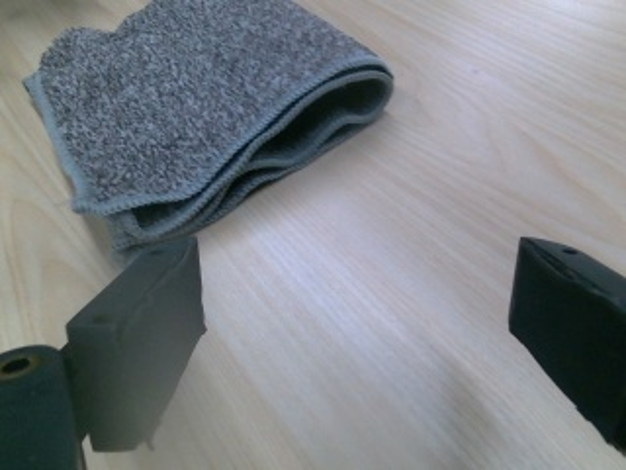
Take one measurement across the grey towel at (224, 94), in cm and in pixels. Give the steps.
Actual size ~ 13.0 cm
Edge pixels: (61, 158), (358, 43)
Size in pixels = sqrt((358 - 61)**2 + (158 - 43)**2) = 318 px
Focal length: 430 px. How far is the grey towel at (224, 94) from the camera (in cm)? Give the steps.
Distance = focal length * actual size / size in pixels = 430 * 13.0 / 318 = 17.6 cm
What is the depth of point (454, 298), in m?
0.143
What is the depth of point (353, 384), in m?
0.130
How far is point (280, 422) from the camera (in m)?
0.125
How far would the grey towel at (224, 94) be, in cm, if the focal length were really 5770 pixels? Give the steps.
Distance = focal length * actual size / size in pixels = 5770 * 13.0 / 318 = 235.9 cm
